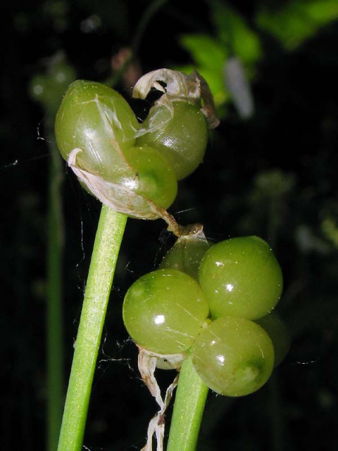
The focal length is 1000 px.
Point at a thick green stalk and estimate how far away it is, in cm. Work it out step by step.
Location: (91, 327)
Opposite edges: (69, 449), (113, 211)
Size in pixels = sqrt((113 - 69)^2 + (449 - 211)^2) = 242 px
Real size ≈ 1.4 cm
Depth = focal length * real size / size in pixels = 1000 * 1.4 / 242 = 5.8 cm
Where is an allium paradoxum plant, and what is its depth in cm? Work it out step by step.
Location: (125, 193)
Opposite edges: (81, 447), (152, 72)
Size in pixels = sqrt((152 - 81)^2 + (447 - 72)^2) = 382 px
Real size ≈ 2.3 cm
Depth = focal length * real size / size in pixels = 1000 * 2.3 / 382 = 6.0 cm
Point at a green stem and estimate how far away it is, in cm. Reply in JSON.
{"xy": [187, 409], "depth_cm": 6.1}
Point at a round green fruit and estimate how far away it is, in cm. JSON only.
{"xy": [96, 128], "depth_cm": 6.0}
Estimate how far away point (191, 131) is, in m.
0.06
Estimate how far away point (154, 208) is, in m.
0.06
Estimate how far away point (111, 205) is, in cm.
6.0
